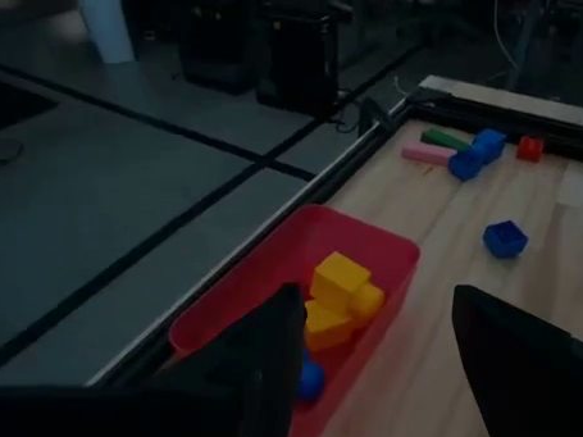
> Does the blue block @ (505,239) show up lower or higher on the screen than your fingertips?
higher
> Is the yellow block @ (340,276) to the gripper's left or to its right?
left
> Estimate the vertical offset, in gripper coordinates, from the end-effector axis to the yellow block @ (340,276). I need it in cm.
down by 9.2cm
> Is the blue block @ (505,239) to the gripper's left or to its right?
right
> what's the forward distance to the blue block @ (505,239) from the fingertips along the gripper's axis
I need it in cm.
31.3cm
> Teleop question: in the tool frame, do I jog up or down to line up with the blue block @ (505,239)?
down
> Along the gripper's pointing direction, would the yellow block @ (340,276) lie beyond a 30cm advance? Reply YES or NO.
NO
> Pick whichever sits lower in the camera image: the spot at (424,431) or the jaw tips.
the spot at (424,431)
